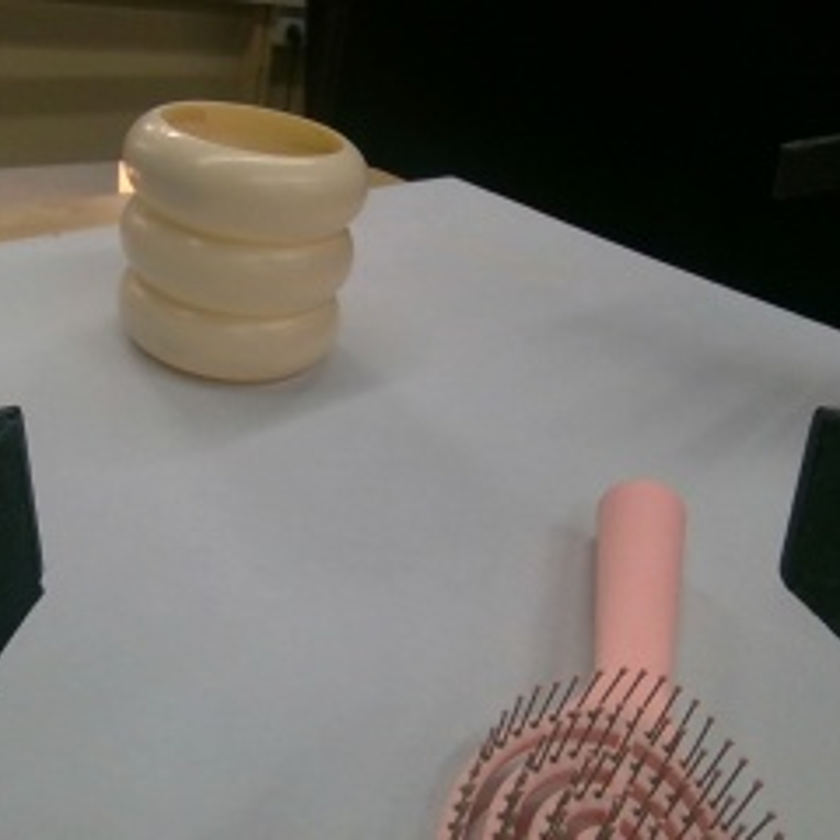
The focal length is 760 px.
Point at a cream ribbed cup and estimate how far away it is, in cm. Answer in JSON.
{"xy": [243, 239], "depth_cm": 29.7}
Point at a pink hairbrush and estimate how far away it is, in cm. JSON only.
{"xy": [628, 701], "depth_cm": 19.7}
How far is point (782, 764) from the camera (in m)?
0.218
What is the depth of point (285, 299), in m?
0.316
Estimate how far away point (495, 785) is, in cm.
18.8
